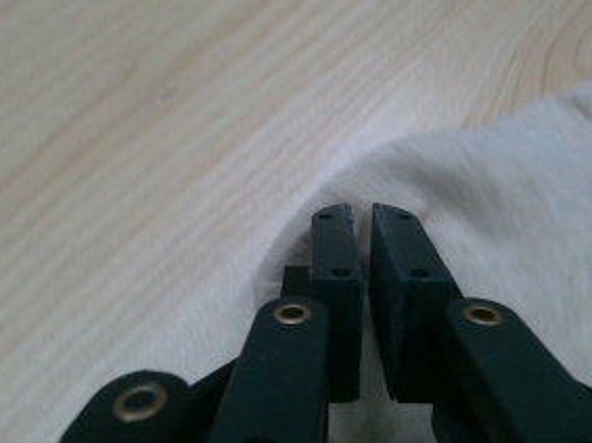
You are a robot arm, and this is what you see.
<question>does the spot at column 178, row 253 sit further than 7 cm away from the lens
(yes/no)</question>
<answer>yes</answer>
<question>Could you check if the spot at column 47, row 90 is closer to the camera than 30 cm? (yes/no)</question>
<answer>yes</answer>
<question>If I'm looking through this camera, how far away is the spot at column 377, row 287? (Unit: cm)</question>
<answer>8.9 cm</answer>
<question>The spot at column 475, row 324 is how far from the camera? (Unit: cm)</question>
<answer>6.5 cm</answer>
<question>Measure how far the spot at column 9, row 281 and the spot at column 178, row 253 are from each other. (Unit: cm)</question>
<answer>4.9 cm</answer>
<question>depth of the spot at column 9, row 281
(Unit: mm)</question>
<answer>130 mm</answer>
